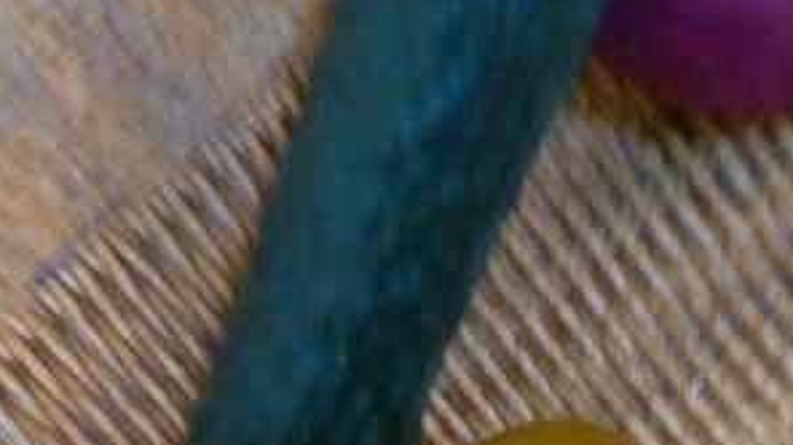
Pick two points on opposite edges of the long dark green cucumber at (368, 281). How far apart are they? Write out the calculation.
Actual size: about 3.2 cm
Edge pixels: (257, 239), (460, 317)
Apparent size = sqrt((460 - 257)^2 + (317 - 239)^2) = 217 px
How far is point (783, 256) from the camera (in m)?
0.272
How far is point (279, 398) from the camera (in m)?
0.242
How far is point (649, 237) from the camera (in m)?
0.276
